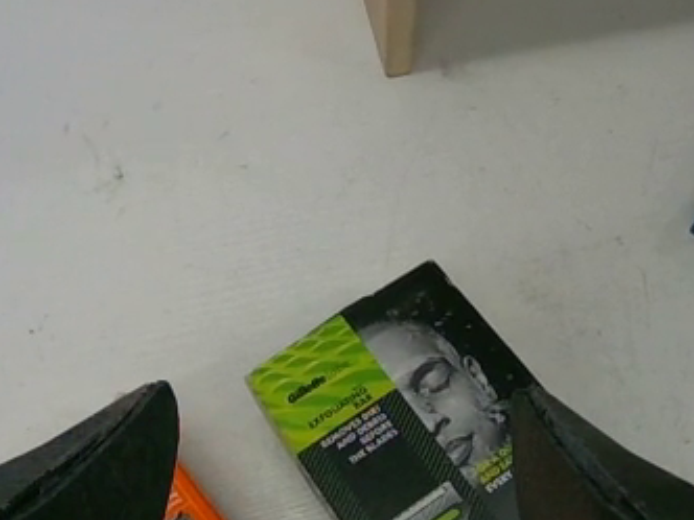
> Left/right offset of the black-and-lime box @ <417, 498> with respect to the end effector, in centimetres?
2.0 cm to the right
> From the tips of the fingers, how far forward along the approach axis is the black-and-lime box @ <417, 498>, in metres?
0.059 m
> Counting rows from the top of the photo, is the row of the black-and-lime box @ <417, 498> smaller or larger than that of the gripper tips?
larger
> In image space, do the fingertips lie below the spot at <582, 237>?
yes
